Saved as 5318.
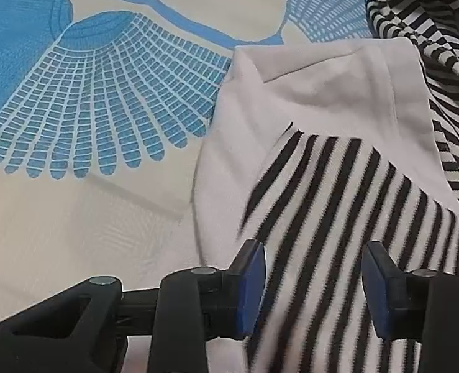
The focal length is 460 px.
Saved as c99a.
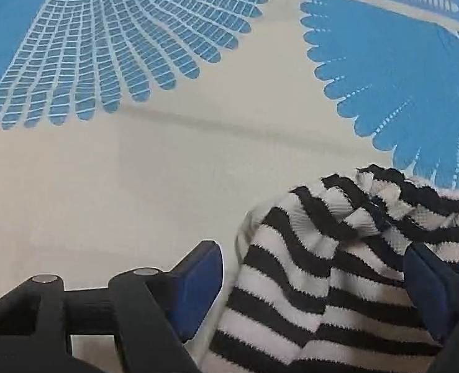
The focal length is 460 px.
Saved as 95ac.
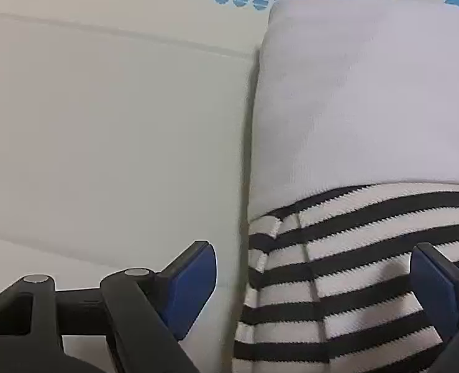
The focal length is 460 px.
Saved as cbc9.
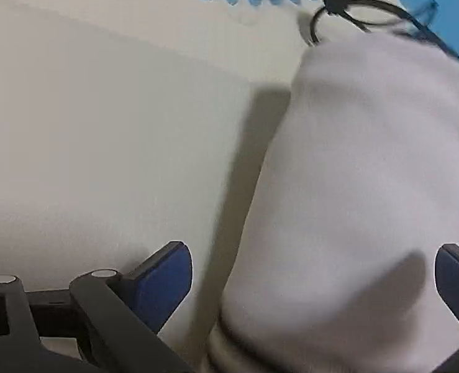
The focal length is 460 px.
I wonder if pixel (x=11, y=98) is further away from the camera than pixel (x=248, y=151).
nope
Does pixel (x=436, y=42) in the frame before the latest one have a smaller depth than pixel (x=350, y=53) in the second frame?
yep
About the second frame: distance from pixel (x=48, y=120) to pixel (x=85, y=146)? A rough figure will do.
approximately 1 inch
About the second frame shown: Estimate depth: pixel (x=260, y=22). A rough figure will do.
approximately 11 inches
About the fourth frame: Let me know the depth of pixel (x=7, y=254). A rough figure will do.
approximately 7 inches
